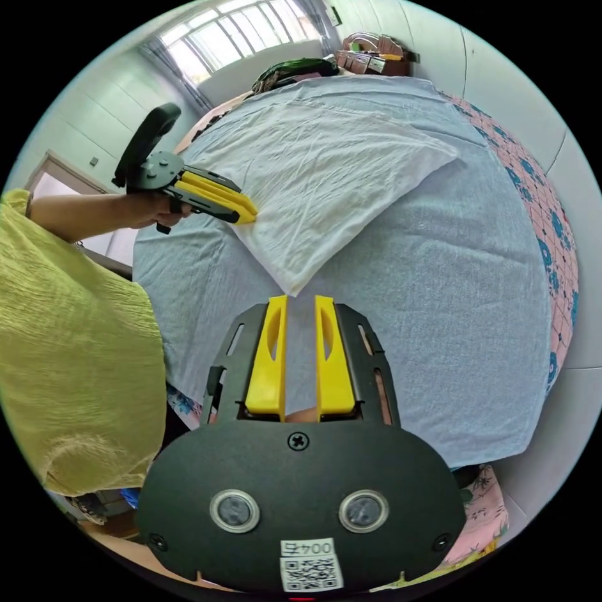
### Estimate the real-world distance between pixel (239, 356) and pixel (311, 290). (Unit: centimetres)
17.0

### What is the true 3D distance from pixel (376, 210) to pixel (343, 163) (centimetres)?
12.3

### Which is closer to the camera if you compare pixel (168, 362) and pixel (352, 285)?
pixel (352, 285)

